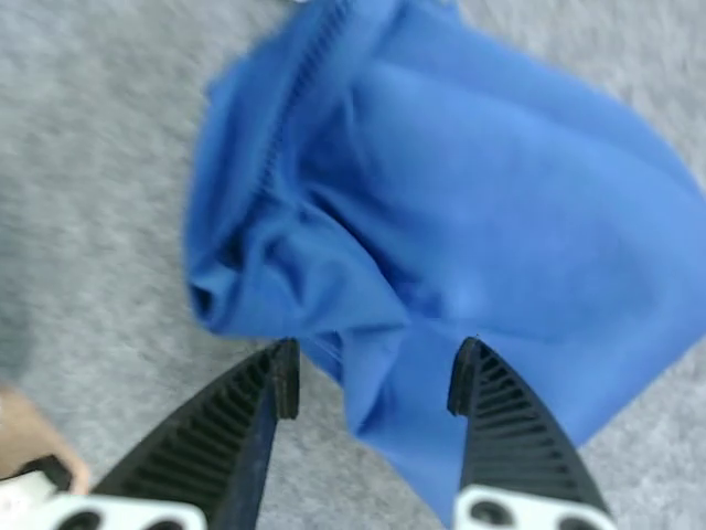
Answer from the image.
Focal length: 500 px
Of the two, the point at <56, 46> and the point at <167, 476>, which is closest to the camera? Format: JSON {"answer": "point at <167, 476>"}
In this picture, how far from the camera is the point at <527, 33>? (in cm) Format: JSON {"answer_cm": 20.3}
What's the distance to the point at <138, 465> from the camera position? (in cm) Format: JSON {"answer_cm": 8.3}
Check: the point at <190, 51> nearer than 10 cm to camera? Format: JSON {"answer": false}
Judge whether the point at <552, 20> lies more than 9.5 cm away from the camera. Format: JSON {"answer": true}
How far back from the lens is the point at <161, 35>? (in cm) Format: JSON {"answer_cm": 21.6}
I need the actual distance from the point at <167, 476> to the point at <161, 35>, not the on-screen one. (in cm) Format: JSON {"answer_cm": 19.4}
